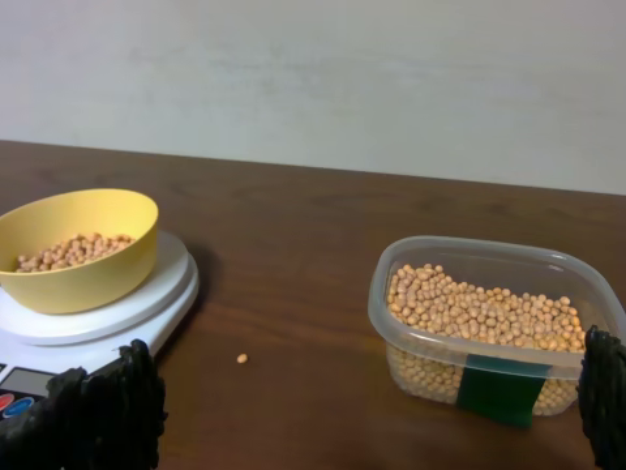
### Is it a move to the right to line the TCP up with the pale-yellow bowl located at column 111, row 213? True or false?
false

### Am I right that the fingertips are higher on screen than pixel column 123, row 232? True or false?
False.

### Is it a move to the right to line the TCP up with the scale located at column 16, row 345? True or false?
false

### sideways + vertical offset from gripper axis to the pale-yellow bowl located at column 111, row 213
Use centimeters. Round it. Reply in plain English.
The alignment correction needed for the pale-yellow bowl located at column 111, row 213 in gripper coordinates is 21 centimeters left and 6 centimeters down.

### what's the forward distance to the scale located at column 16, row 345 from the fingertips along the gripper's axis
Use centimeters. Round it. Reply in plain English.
Measured along the approach axis, the fingertips are short of the scale located at column 16, row 345 by 16 centimeters.

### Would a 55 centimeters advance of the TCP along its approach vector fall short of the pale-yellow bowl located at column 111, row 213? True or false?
false

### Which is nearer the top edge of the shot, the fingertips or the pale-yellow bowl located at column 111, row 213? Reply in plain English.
The pale-yellow bowl located at column 111, row 213 is closer to the top edge than the fingertips.

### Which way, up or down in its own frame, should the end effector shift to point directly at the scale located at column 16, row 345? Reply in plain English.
In the end effector's frame, the vertical direction toward the scale located at column 16, row 345 is down.

